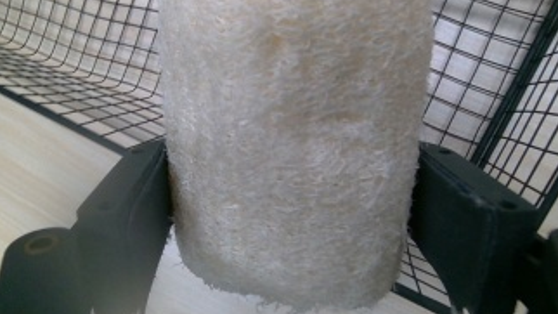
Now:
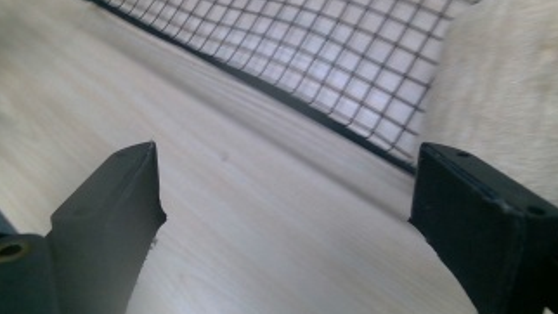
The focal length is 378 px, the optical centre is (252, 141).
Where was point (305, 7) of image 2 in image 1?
hidden
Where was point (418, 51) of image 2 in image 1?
hidden
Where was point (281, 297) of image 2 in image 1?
[210, 290]
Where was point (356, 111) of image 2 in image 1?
hidden
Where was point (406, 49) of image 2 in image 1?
hidden
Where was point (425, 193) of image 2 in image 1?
on the gripper
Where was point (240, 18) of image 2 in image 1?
[123, 31]
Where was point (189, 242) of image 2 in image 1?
hidden
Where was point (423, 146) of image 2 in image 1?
on the gripper
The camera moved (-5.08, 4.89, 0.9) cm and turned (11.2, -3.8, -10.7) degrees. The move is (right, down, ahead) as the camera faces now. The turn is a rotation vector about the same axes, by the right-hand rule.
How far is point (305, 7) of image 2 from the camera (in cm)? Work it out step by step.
In image 1: hidden, so can't triangulate
Depth: about 24.2 cm
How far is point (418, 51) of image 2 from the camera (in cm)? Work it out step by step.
In image 1: hidden, so can't triangulate
Depth: about 21.0 cm
